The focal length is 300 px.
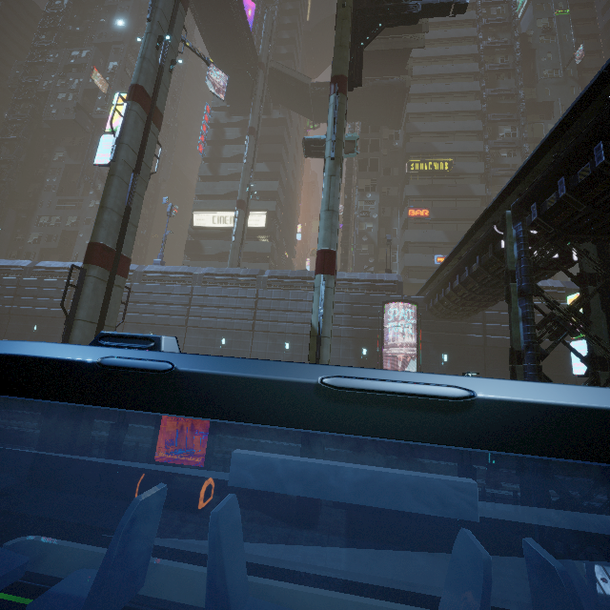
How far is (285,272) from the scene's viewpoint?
2717cm

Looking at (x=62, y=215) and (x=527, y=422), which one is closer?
(x=527, y=422)

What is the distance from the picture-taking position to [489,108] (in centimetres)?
4231

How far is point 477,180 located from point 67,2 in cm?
7965

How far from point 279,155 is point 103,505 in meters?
43.5

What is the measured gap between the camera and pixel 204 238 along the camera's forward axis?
1690 inches

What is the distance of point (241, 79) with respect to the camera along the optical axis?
128ft

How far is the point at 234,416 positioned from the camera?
128cm

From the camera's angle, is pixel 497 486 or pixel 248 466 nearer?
pixel 248 466

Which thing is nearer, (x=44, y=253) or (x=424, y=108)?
(x=424, y=108)

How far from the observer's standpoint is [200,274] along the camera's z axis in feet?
90.9

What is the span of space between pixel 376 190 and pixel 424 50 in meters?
21.1

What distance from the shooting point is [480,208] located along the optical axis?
3525cm

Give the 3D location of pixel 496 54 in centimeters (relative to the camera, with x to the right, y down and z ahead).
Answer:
(2722, -3563, 4344)

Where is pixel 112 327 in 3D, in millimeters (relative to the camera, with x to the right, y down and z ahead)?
(-9460, 1103, 15023)

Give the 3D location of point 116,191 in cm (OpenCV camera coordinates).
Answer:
(-917, -555, 1485)

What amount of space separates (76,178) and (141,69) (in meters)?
47.9

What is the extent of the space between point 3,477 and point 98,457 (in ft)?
10.7

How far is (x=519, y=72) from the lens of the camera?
3969 cm

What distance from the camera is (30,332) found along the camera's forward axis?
2836 centimetres

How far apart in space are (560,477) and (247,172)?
36.4 m

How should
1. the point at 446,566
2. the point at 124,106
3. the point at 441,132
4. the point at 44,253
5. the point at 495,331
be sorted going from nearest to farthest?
the point at 446,566, the point at 124,106, the point at 495,331, the point at 441,132, the point at 44,253

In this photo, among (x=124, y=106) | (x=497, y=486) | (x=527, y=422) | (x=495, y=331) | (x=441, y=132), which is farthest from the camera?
(x=441, y=132)
